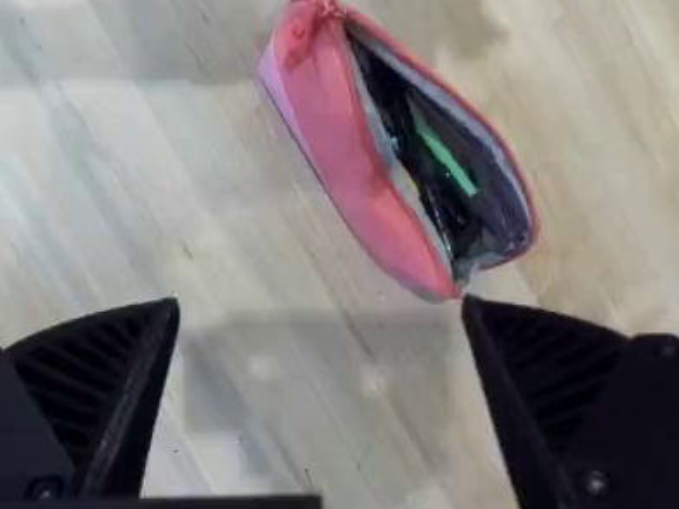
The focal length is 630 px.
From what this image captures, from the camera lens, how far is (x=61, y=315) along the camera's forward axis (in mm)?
446

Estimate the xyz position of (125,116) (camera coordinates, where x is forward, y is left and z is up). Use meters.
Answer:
(0.455, 0.155, 0.100)

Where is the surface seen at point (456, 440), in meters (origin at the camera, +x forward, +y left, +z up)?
(0.484, -0.088, -0.142)

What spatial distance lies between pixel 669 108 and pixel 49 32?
1.556ft

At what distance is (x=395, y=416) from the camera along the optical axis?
18.81 inches

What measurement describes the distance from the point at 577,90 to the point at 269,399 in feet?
1.098

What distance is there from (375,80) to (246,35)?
0.104m

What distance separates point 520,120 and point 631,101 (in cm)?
9.1

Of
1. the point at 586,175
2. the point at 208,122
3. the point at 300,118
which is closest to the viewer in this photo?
the point at 300,118

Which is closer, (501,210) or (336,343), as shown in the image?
(501,210)

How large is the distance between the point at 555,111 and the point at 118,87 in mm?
330

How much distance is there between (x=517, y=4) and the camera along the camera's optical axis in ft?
1.626

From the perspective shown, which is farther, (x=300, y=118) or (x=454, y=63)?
(x=454, y=63)

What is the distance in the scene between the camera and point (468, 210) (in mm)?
452

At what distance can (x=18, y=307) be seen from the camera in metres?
0.443

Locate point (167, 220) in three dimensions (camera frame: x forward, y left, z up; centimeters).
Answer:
(45.8, 12.6, 2.5)

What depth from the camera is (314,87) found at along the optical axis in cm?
40.9

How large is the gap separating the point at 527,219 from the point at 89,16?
33.9 cm

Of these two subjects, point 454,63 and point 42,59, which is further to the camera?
point 454,63

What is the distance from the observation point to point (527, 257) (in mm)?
493

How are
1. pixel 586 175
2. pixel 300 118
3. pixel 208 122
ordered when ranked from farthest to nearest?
pixel 586 175 > pixel 208 122 > pixel 300 118

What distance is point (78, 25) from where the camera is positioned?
45.2cm

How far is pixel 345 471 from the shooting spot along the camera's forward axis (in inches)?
18.59
